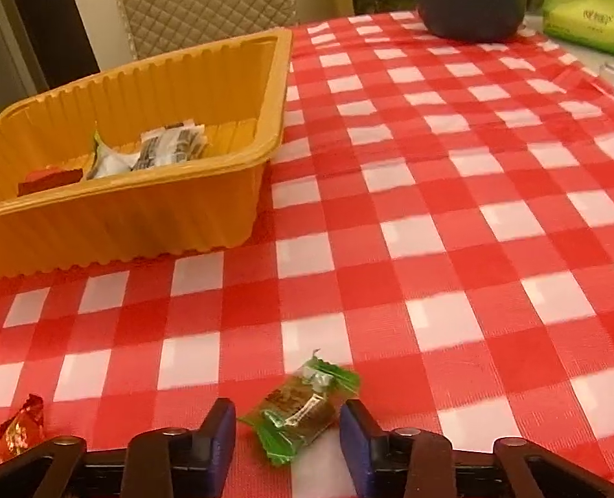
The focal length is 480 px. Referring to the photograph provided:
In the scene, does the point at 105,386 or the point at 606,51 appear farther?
the point at 606,51

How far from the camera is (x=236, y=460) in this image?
0.16 m

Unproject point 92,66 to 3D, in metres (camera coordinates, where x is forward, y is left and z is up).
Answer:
(2.865, 1.410, 1.260)

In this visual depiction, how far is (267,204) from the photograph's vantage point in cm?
28.2

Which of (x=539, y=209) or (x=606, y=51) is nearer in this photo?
(x=539, y=209)

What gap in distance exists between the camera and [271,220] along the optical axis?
270mm

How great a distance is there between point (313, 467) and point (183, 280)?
127mm

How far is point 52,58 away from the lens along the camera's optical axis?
2804mm

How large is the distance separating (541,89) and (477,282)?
0.778ft

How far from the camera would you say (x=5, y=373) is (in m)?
0.21

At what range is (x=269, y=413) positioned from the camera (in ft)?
0.50

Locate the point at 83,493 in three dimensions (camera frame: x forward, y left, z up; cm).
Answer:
(7.7, 4.3, -4.6)

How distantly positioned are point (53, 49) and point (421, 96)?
3.25 metres

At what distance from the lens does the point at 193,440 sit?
0.314 ft

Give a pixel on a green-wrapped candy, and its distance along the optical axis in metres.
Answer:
(301, 410), 0.151 metres

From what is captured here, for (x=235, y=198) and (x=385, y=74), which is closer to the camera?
(x=235, y=198)

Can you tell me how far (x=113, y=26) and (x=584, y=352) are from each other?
1.50 m

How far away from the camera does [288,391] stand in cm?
15.4
